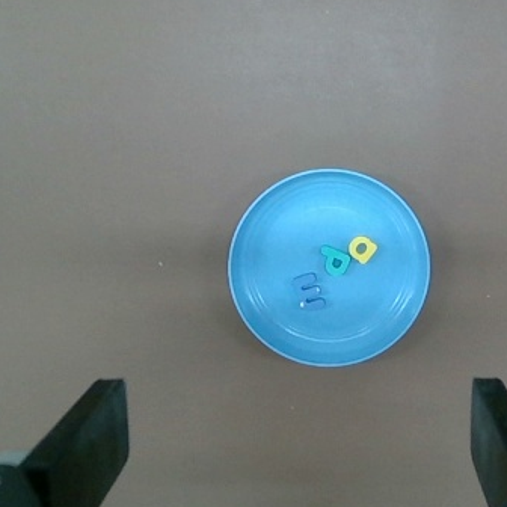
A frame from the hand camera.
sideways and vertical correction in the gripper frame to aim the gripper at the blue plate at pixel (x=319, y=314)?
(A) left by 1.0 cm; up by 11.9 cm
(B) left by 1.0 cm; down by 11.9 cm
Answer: (B)
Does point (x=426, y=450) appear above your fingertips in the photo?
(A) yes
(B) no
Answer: (B)
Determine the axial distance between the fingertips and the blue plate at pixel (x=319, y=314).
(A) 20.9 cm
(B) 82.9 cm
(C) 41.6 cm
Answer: (C)
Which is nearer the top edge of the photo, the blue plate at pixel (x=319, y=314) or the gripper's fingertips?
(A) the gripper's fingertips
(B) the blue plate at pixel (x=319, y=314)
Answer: (B)
